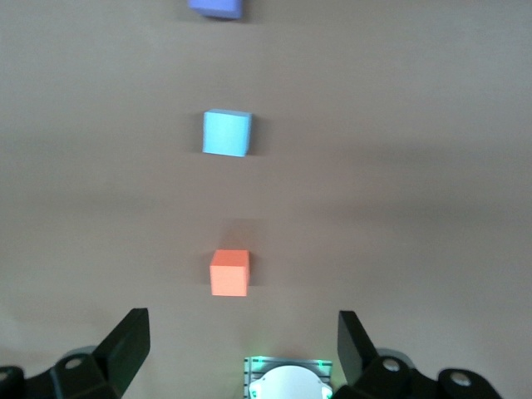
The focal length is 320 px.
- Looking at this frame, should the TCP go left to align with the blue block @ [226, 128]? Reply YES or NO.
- YES
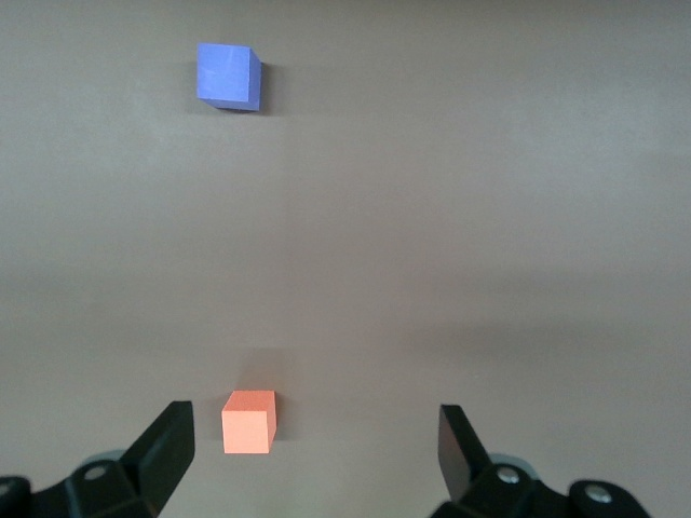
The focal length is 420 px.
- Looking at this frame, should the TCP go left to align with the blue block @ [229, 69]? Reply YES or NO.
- YES
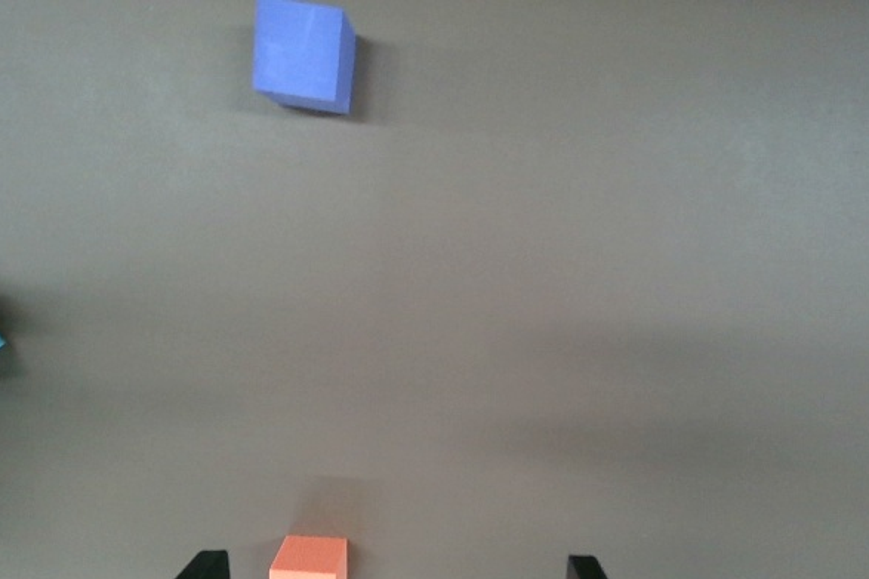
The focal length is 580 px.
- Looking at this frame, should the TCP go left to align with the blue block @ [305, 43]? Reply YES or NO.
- YES
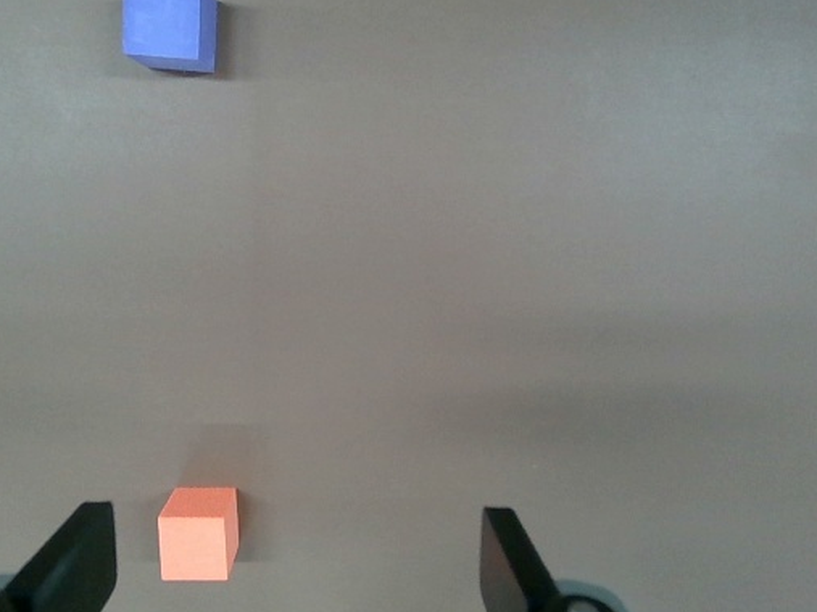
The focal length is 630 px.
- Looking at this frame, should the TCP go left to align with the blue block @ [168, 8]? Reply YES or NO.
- YES
